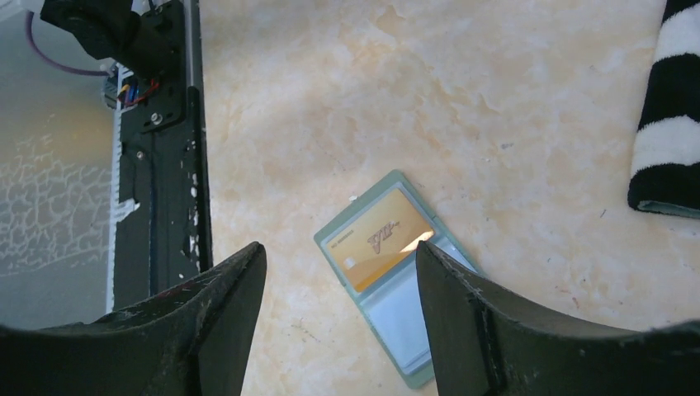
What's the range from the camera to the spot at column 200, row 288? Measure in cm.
Estimated at 9.3 cm.

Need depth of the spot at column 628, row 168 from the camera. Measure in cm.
About 27.7 cm.

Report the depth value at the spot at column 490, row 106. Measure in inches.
It's 12.8 in away.

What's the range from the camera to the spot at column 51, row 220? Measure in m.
0.466 m, roughly.

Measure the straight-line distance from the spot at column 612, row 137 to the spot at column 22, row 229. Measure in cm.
69.1 cm

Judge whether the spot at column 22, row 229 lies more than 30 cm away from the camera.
yes

